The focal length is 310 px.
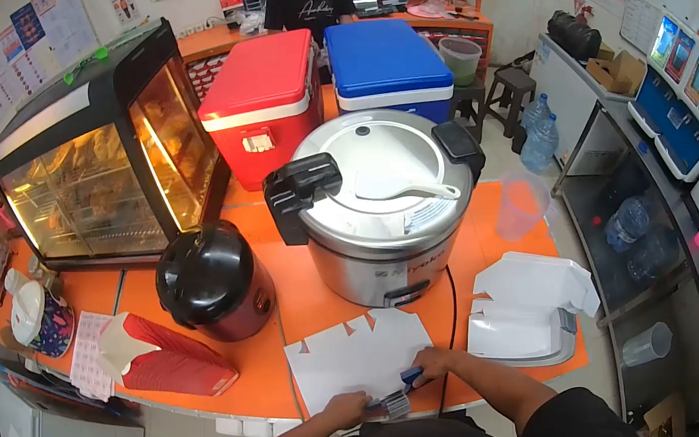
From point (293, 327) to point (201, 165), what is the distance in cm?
60.3

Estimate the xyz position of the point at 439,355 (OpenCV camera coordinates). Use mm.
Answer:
(196, 297, 604)

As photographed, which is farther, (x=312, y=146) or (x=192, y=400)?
(x=192, y=400)

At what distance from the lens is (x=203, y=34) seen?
94.30 inches

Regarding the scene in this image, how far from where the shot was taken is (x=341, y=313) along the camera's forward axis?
92.2 centimetres

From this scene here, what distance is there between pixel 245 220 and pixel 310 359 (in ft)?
1.779

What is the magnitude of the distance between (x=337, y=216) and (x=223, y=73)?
69.1 cm

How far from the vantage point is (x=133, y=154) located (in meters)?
0.576

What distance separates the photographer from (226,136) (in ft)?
2.717

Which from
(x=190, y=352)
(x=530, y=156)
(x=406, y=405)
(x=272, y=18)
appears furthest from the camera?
(x=530, y=156)

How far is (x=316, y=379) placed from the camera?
2.203ft

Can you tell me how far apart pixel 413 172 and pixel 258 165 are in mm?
544

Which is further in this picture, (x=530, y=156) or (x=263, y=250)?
(x=530, y=156)

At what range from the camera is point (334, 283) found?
75.3cm

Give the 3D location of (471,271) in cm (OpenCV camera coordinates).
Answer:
(34.7, 15.1, 82.1)

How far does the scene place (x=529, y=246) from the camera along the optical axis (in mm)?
817

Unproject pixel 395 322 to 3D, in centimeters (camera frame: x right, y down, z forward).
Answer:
(11.7, 26.5, 75.4)

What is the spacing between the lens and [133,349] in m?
0.347

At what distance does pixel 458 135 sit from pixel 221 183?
2.682ft

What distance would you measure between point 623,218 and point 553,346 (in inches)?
53.06

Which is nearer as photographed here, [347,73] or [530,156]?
[347,73]

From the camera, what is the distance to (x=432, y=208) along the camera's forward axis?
0.526 metres

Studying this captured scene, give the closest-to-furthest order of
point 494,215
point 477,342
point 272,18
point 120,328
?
1. point 120,328
2. point 477,342
3. point 494,215
4. point 272,18
